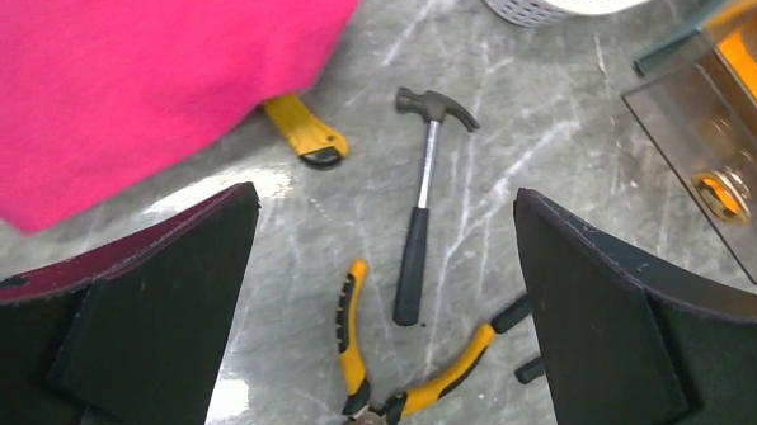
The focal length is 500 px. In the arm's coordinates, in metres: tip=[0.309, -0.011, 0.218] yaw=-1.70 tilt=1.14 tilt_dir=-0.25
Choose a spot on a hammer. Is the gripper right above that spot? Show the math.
Hammer: pixel (429, 104)
Where the gripper would land: (322, 234)
Gap right in the picture ~ 0.072 m
Gap up in the picture ~ 0.095 m
Picture right, in the arm's axes = (cos(yaw), sin(yaw)) = (cos(-1.70), sin(-1.70)) = (-0.129, -0.992)
Picture up, in the arm's axes = (-sin(yaw), cos(yaw)) = (0.992, -0.129)
Move = gap right * picture right + gap up * picture up = 0.072 * (-0.129, -0.992) + 0.095 * (0.992, -0.129) = (0.085, -0.084) m
New position = tip + move = (0.309, -0.011) + (0.085, -0.084) = (0.394, -0.095) m
Length of the move = sqrt(0.085**2 + (-0.084)**2) = 0.120 m
Lined up (within 0.02 m)? 0.120 >= 0.02, so no
